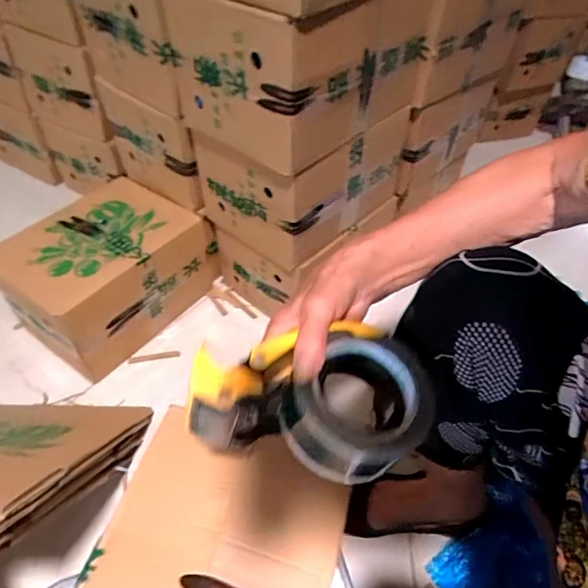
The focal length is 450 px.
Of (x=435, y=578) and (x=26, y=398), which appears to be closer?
(x=435, y=578)

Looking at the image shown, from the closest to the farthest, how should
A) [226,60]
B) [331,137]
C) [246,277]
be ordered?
[226,60] < [331,137] < [246,277]

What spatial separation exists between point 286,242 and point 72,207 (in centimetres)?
40.7

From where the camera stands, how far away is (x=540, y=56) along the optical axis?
117.7 centimetres

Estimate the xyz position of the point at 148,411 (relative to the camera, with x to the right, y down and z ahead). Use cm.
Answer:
(-24.0, 19.6, 75.1)

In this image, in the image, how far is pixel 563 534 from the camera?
349 mm

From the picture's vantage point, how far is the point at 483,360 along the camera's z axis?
1.101 ft

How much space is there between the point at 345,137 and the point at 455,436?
43.3cm

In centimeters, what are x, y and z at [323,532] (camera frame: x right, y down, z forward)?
(2.3, 18.8, 34.9)

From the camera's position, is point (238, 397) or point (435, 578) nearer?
point (238, 397)

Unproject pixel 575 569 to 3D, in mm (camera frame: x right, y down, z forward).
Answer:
(213, 208, 325)

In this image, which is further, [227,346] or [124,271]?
[227,346]

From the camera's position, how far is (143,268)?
74.0cm

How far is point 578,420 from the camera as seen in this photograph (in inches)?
13.68

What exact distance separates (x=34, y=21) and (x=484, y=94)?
85.8cm

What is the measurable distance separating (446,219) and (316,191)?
29.9cm

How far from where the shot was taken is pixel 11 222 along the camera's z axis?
105.1cm

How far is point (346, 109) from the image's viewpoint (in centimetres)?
61.3

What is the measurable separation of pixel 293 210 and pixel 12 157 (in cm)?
91.6

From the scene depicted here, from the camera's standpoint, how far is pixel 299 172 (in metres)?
0.595

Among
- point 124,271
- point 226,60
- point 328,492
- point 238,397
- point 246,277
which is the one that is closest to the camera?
point 238,397

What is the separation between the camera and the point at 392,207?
2.892 ft

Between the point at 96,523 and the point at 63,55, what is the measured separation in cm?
80.6
